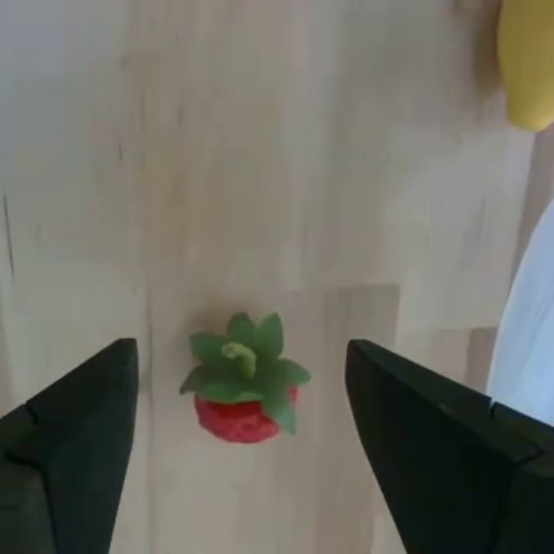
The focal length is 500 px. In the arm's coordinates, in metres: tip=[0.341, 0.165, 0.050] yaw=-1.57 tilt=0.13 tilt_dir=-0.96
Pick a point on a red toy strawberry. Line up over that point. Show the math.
Red toy strawberry: pixel (243, 382)
Spot straight below the gripper: (219, 282)
Error right in the image ≈ 0.005 m
Error up in the image ≈ -0.023 m
Image right, in the arm's axes = (cos(yaw), sin(yaw)) = (cos(-1.57), sin(-1.57)) = (0.001, -1.000)
Image up, in the arm's axes = (-sin(yaw), cos(yaw)) = (1.000, 0.001)
Move = error right × image right + error up × image up = 0.005 × (0.001, -1.000) + (-0.023) × (1.000, 0.001) = (-0.023, -0.005) m
New position = tip + move = (0.341, 0.165) + (-0.023, -0.005) = (0.318, 0.160) m
Distance to move = √((-0.023)² + (-0.005)²) = 0.024 m
Lined up already (within 0.02 m)? 0.024 ≥ 0.02, so no
